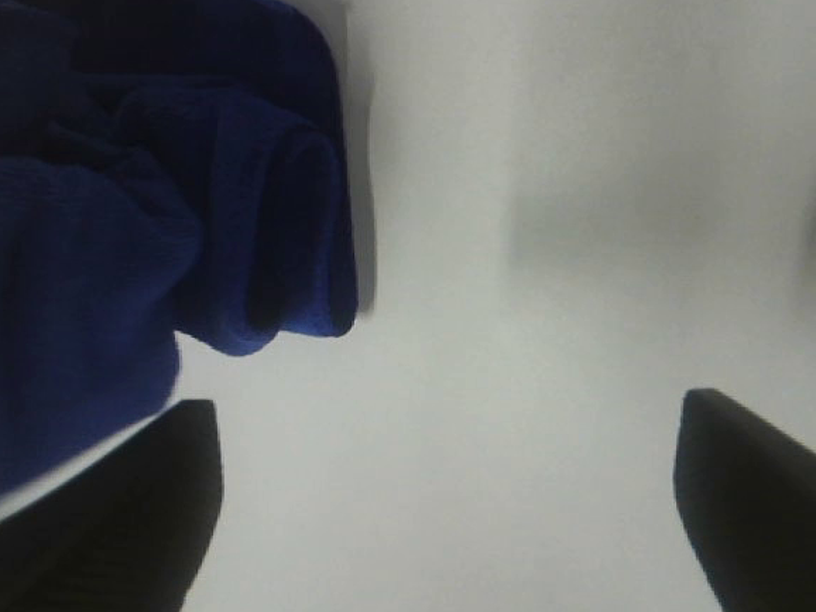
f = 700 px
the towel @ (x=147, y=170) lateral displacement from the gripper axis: left by 2.9in
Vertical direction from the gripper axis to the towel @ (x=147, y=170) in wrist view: up
